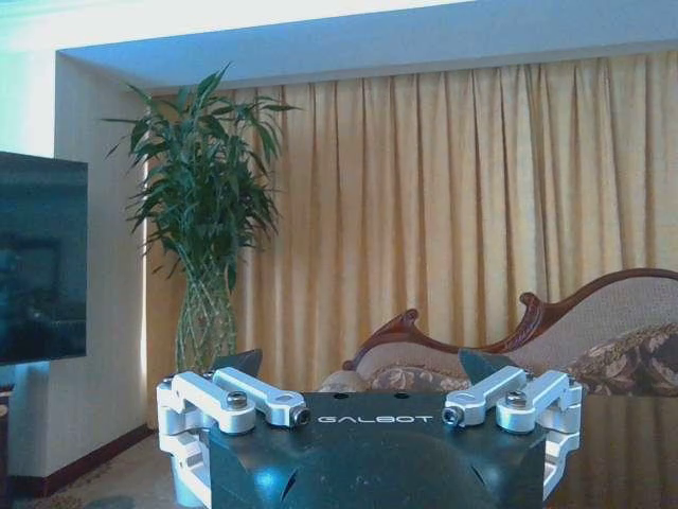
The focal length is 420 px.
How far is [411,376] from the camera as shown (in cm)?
174.2

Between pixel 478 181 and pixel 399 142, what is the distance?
21.04 inches

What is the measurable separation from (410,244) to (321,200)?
0.623 metres

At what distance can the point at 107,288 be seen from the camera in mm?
2441

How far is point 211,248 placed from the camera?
2.012 m

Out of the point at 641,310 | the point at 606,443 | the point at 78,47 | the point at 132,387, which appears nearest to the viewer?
the point at 606,443

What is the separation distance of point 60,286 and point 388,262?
1.712m

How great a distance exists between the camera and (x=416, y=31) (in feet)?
6.659

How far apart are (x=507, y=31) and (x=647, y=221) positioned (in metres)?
1.334

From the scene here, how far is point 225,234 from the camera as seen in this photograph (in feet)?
6.493

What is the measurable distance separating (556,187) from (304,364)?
6.098 ft

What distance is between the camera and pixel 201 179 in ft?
6.397

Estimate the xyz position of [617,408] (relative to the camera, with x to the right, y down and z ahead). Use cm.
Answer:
(48.7, 26.3, 72.6)

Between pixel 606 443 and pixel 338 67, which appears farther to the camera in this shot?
pixel 338 67

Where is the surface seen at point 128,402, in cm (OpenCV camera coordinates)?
(-132.8, 89.9, 260.6)

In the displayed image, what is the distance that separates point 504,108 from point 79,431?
3.018 meters

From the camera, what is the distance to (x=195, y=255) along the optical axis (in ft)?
6.578

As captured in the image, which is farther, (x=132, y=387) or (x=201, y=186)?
(x=132, y=387)

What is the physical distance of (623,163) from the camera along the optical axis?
2.394 meters

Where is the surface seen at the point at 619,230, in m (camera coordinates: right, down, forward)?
(1.598, -0.164, 2.367)

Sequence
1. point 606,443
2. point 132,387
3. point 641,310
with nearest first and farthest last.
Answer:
point 606,443 → point 641,310 → point 132,387

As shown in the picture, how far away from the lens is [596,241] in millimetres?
2401

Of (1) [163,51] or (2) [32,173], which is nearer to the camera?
(2) [32,173]
